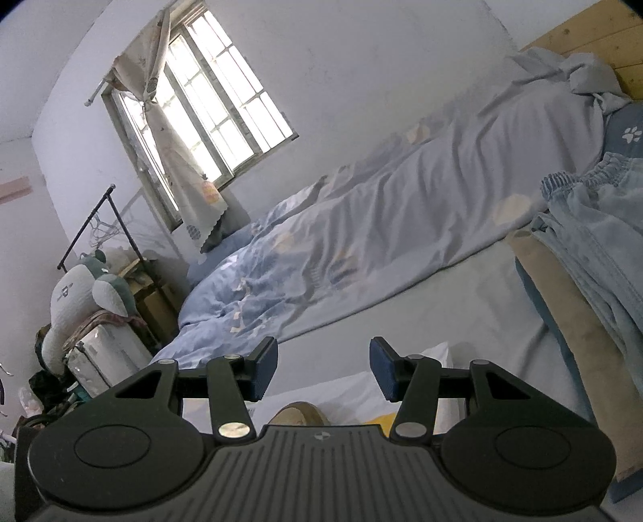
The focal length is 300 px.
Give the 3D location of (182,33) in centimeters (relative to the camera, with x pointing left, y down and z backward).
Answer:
(84.5, -145.4, -124.4)

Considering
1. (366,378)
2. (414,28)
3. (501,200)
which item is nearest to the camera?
(366,378)

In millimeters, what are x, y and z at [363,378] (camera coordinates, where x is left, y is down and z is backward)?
(-55, 140, -374)

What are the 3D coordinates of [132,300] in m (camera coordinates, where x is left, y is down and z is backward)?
(0.912, 0.142, -1.240)

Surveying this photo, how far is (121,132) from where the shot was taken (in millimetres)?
1472

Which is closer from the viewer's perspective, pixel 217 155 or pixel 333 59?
pixel 333 59

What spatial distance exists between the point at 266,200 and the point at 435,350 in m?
1.247

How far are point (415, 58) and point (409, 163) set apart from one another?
66.3 centimetres

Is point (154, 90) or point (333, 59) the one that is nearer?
point (333, 59)

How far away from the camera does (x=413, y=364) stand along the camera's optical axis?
9.5 centimetres

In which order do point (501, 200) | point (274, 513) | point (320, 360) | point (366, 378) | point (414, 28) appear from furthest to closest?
point (414, 28), point (501, 200), point (320, 360), point (366, 378), point (274, 513)

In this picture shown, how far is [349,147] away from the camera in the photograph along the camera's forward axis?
1.251 metres

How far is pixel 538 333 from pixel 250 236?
1.251m

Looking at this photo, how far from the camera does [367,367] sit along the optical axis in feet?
1.416

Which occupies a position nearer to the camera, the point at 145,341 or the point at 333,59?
the point at 333,59

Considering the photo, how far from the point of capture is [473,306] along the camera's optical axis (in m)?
0.410

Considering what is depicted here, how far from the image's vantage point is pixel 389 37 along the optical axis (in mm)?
1019

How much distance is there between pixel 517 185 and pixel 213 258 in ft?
4.452

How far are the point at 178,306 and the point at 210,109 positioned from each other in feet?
3.813

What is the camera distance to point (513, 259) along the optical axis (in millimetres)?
443

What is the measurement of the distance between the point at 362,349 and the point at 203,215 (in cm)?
121.9

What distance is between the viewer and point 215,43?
1289 mm

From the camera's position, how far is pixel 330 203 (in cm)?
95.1
